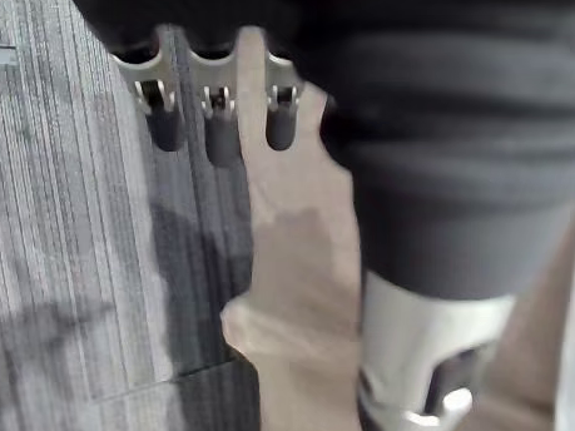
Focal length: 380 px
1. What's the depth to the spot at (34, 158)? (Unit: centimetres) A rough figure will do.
50 cm or so.
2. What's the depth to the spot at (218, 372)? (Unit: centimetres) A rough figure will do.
65 cm or so.
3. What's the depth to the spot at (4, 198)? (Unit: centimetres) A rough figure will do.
48 cm or so.
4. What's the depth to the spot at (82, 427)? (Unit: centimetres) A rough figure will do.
53 cm or so.
